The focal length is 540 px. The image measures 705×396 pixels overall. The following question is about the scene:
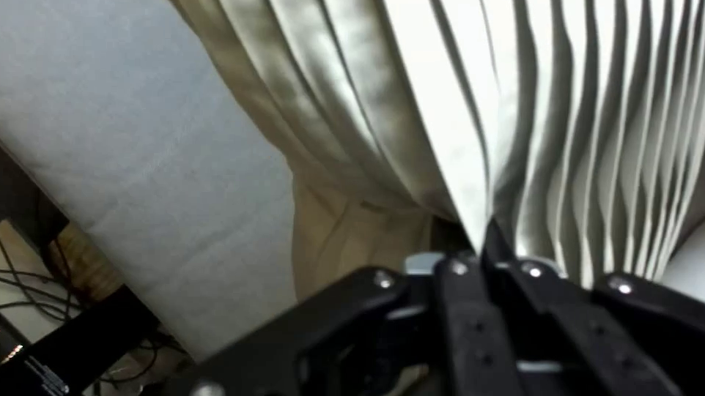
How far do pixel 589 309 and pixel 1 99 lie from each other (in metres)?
0.65

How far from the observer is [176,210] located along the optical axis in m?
0.58

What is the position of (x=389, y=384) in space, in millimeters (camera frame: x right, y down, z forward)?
(8, 43, 123)

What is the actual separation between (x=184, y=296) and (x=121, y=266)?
8.0cm

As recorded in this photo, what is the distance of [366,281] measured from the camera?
11.8 centimetres

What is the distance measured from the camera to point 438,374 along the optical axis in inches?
3.71

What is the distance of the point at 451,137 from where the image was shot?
0.455 feet

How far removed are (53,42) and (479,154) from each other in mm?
572

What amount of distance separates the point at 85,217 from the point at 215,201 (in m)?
0.15

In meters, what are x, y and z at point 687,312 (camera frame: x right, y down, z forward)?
(0.068, 0.023, 0.109)

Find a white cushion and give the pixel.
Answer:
(558, 80)

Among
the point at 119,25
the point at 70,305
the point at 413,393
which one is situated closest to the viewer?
the point at 413,393

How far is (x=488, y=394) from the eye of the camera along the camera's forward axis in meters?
0.08

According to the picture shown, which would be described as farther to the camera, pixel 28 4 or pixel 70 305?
pixel 70 305

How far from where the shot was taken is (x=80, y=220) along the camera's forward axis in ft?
1.97

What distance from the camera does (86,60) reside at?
568 millimetres

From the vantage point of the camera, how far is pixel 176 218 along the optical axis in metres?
0.58

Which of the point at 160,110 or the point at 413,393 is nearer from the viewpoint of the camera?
the point at 413,393
